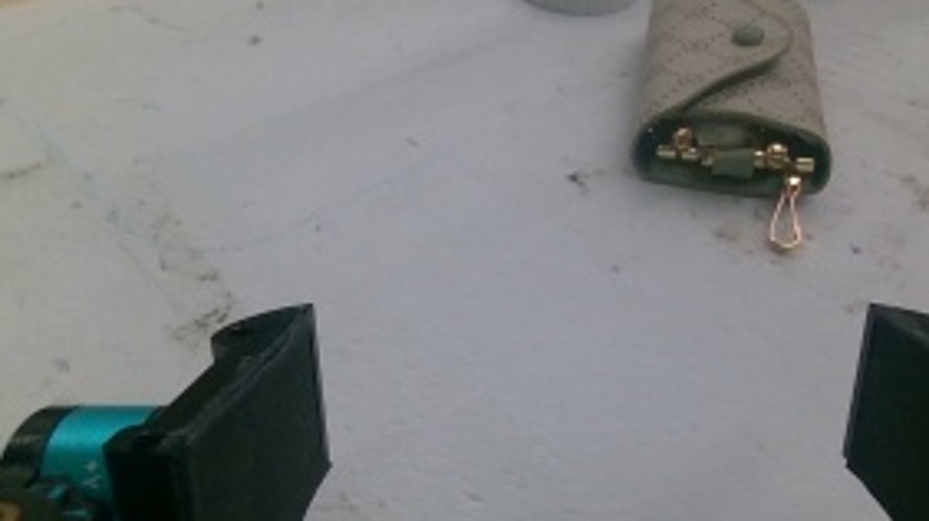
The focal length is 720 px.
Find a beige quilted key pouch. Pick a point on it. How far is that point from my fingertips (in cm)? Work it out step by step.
Where the fingertips would meet: at (585, 387), depth ≈ 11.4 cm
Beige quilted key pouch: at (729, 133), depth ≈ 22.0 cm
Forward = object depth - fingertip depth = 22.0 - 11.4 = 10.6 cm
Right of the fingertips ≈ 5.4 cm
Down from the fingertips ≈ -7.1 cm
Straight-line distance = √(forward² + right² + down²) = √(10.6² + 5.4² + (-7.1)²) = 13.9 cm
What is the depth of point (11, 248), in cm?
20.0
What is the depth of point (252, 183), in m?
0.226
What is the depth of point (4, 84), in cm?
26.1
